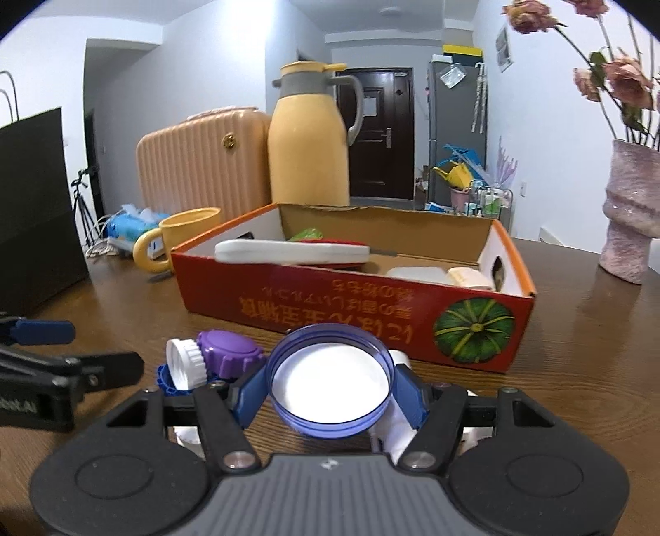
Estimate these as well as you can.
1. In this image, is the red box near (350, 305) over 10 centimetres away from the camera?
Yep.
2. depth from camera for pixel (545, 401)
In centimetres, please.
17.9 centimetres.
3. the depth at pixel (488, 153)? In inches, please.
90.3 inches.
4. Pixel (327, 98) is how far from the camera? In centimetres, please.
43.3 centimetres.
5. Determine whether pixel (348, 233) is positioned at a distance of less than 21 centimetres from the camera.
Nope.
